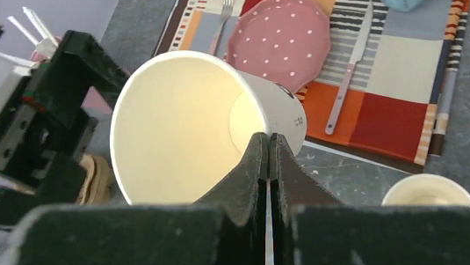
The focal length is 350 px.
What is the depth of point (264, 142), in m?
0.13
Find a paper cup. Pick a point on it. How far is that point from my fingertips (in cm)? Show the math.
Where the fingertips would meet: at (270, 141), depth ≈ 14.9 cm
Paper cup: at (187, 114), depth ≈ 20.3 cm
Forward = object depth − fingertip depth = 20.3 − 14.9 = 5.4 cm
Right of the fingertips ≈ -5.0 cm
Down from the fingertips ≈ -0.9 cm
Straight-line distance = √(forward² + right² + down²) = √(5.4² + (-5.0)² + (-0.9)²) = 7.4 cm
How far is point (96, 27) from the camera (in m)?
0.89
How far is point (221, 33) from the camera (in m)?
0.67
